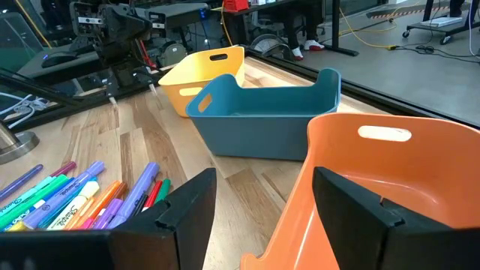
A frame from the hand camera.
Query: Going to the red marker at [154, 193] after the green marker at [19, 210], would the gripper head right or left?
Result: right
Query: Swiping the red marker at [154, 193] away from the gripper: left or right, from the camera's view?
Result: left
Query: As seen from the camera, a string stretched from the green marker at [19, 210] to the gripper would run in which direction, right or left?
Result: right
